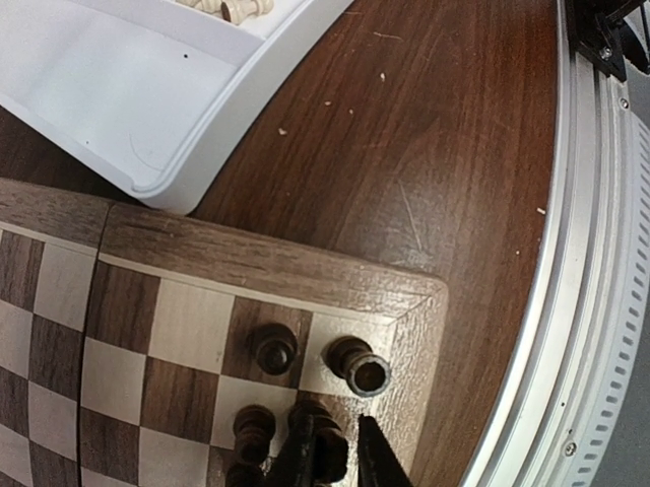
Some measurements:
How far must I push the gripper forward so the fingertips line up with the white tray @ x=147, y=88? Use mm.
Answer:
99 mm
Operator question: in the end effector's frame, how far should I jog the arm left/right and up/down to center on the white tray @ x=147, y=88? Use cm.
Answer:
left: 9.6 cm, then up: 10.4 cm
